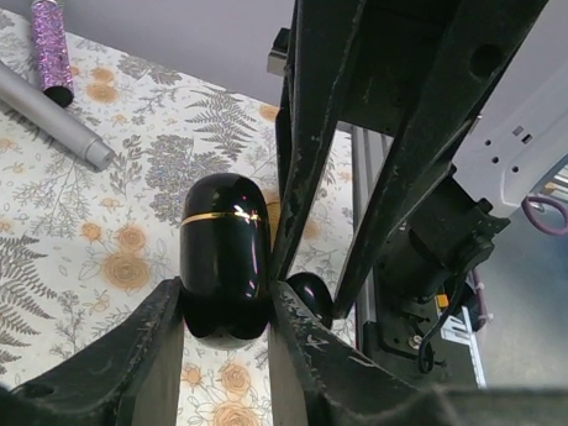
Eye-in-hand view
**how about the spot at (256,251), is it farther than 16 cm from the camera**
no

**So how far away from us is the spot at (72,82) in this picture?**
61.7 cm

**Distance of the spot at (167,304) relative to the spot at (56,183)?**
46.1 cm

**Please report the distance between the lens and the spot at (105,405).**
6.2 cm

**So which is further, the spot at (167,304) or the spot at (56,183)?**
the spot at (56,183)

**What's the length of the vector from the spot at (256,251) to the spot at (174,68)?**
72.5 cm

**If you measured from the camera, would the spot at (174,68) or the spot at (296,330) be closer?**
the spot at (296,330)

